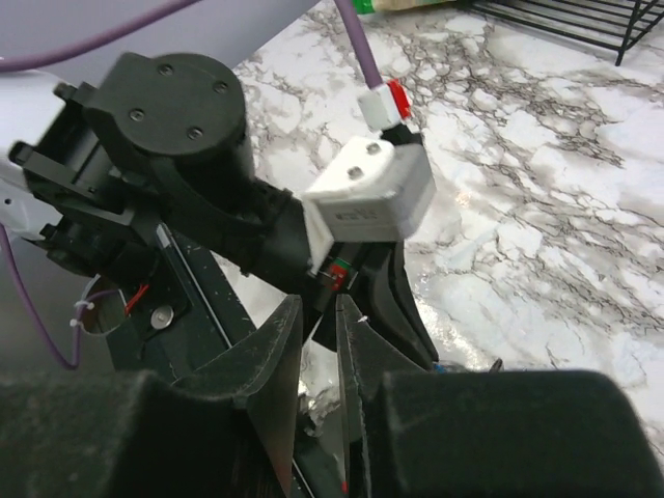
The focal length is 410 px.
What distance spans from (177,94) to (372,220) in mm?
102

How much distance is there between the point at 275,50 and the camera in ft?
2.184

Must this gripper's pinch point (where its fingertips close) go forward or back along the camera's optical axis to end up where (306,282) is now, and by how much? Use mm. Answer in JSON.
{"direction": "forward", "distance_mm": 80}

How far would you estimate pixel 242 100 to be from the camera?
18.1cm

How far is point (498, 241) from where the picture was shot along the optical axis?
0.391 metres

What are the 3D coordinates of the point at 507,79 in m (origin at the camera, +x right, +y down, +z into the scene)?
(0.205, -0.204, 0.479)

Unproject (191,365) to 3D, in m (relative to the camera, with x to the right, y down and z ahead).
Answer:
(-0.154, 0.123, 0.436)

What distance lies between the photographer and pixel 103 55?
1.938ft

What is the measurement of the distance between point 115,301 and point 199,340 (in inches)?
6.10

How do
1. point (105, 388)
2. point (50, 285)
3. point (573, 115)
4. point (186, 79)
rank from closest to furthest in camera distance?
point (105, 388) < point (186, 79) < point (573, 115) < point (50, 285)

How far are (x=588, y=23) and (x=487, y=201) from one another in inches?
10.61

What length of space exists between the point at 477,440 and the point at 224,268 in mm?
479

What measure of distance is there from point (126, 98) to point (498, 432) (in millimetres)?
194

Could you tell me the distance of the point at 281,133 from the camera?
0.564 m

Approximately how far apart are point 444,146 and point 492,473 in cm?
46.9

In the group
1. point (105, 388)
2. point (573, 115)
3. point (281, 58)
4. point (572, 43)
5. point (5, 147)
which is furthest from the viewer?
point (281, 58)

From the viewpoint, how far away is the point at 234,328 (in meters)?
0.444

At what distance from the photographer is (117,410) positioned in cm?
3.3

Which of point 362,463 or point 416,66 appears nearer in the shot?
point 362,463

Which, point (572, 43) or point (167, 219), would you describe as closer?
point (167, 219)

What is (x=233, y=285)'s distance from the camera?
47.0 centimetres

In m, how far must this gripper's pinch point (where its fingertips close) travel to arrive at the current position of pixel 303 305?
0.094

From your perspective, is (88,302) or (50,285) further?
(50,285)

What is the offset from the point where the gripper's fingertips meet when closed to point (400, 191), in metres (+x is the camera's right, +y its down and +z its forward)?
(0.031, -0.043, 0.007)

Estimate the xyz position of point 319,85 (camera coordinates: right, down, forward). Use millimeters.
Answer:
(-23, -239, 587)

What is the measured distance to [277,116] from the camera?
1.917 feet

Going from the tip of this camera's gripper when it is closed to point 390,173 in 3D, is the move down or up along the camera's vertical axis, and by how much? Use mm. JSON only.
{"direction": "up", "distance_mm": 50}
